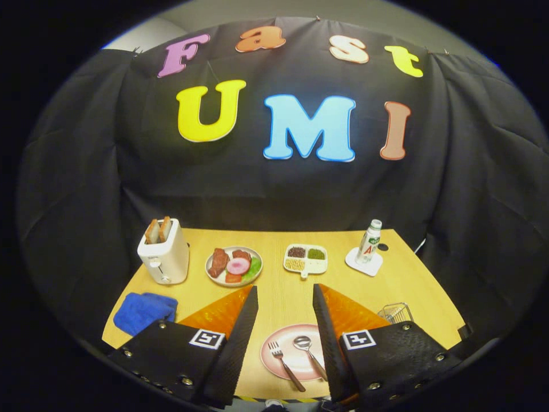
[request] Guess how far the worktop seen at (x=412, y=286) is from the lens. (Unit: centimeters) Digits only.
[reply] 49.1
[request] Which is nearer to the camera, would you say: the surface at (x=346, y=189) or the white coaster seen at (x=364, y=263)?
[reply] white coaster seen at (x=364, y=263)
[request] At what distance from the camera does the white toaster seen at (x=164, y=257) appear? (Unit: centimeters) Digits only.
[reply] 44.3
[request] Say the depth of the surface at (x=247, y=233). (Unit: centimeters) Digits only.
[reply] 88.9
[request] What's the range from the camera to the surface at (x=136, y=201)? (Unit: centimeters) Digits only.
[reply] 79.4
[request] Give me the difference in range between the surface at (x=253, y=199) and the surface at (x=321, y=133), the first being farther. (Unit: centimeters) Digits only.
[reply] 14.5
[request] How far would I have to move to get from the surface at (x=321, y=133) to the worktop seen at (x=412, y=286) in a straight line? (Unit: centimeters) Digits only.
[reply] 75.3
[request] quick q: the surface at (x=334, y=103) under 50cm from the cam? Reply YES or NO.
[reply] NO
